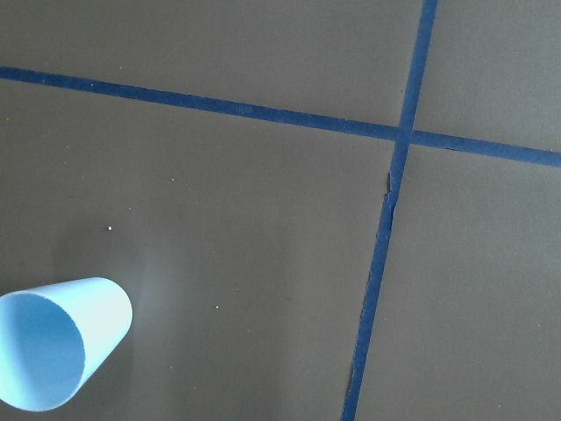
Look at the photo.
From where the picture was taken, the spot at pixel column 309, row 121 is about 304mm away.
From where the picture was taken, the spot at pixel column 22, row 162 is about 328mm away.
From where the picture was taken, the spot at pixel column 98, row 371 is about 335mm away.
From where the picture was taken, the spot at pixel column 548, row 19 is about 284mm away.
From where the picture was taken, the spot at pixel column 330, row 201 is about 307mm away.
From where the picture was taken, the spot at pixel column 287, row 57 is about 302mm away.
